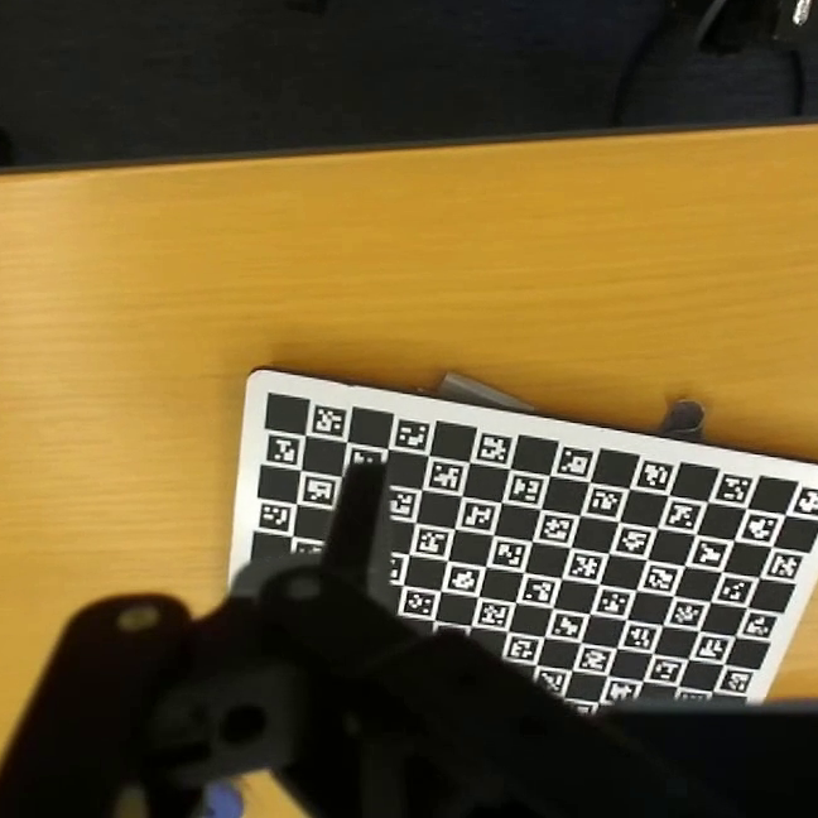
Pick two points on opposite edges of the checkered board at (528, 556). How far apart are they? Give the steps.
Physical size ≈ 29.6 cm
Endpoints: (236, 507), (804, 604)
Size in pixels = √((804 − 236)² + (604 − 507)²) = 576 px
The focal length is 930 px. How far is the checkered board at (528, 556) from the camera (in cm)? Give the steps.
Depth = focal length × physical size / size in pixels = 930 × 29.6 / 576 = 47.8 cm
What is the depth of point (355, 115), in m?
1.359
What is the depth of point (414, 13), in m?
1.315
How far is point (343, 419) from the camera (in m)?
0.441
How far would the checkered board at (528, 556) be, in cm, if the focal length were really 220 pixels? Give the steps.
Depth = focal length × physical size / size in pixels = 220 × 29.6 / 576 = 11.3 cm
